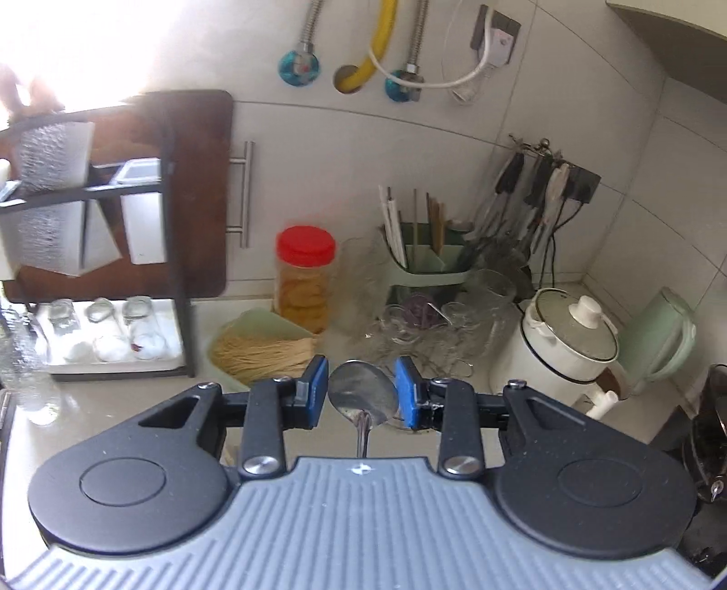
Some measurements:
> For the log: distance between the point at (509, 218) and the point at (366, 394), in cm?
Just about 56.5 cm.
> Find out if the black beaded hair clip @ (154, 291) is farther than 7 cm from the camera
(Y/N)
This photo doesn't show any black beaded hair clip.
> Distance of the steel spoon @ (363, 395) from the lens, in cm?
Roughly 15.1 cm from the viewpoint.
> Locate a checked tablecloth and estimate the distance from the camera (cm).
There isn't a checked tablecloth in this view.
> Quick one: depth of the white cooker, in cm?
Around 40.9 cm.
